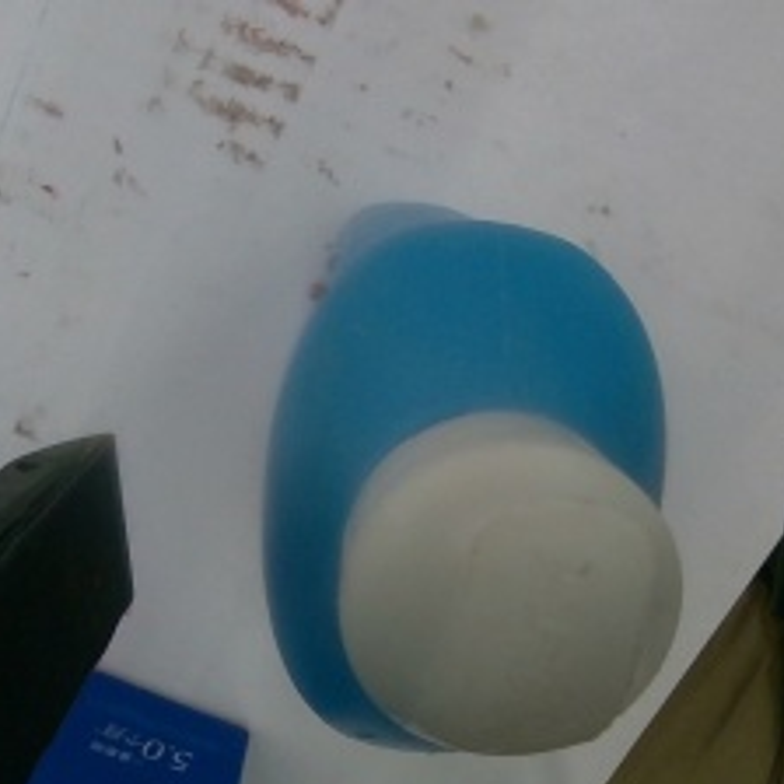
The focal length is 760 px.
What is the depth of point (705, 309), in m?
0.255
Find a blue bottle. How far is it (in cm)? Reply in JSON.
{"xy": [474, 565], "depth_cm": 6.2}
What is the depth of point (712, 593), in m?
0.283
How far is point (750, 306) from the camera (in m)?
0.255
